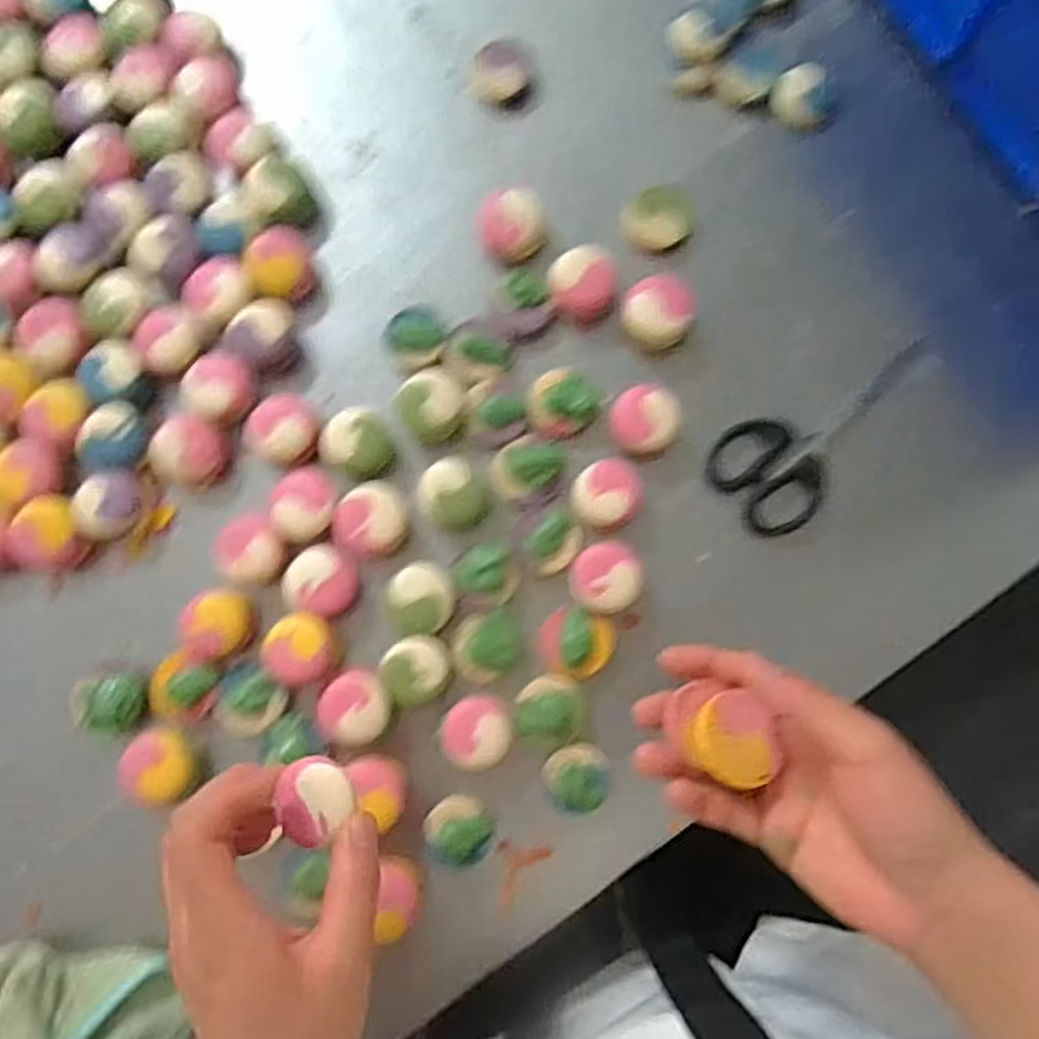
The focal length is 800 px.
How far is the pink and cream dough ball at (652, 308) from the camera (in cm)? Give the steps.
Endpoints: (657, 273), (656, 352)
True size ≈ 4.6 cm
Apparent size = √((657 − 656)² + (352 − 273)²) = 79 px
Distance from the camera = focal length × true size ÷ apparent size = 800 × 4.6 ÷ 79 = 46.6 cm
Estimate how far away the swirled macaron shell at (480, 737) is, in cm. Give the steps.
Endpoints: (475, 695), (475, 771)
True size ≈ 4.1 cm
Apparent size = 771 − 695 = 76 px
Distance from the camera = focal length × true size ÷ apparent size = 800 × 4.1 ÷ 76 = 43.2 cm
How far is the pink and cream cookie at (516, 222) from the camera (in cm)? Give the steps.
Endpoints: (512, 188), (512, 266)
True size ≈ 4.6 cm
Apparent size = 266 − 188 = 78 px
Distance from the camera = focal length × true size ÷ apparent size = 800 × 4.6 ÷ 78 = 47.2 cm
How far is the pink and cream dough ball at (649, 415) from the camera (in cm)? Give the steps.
Endpoints: (607, 420), (682, 420)
True size ≈ 4.3 cm
Apparent size = 682 − 607 = 75 px
Distance from the camera = focal length × true size ÷ apparent size = 800 × 4.3 ÷ 75 = 45.9 cm
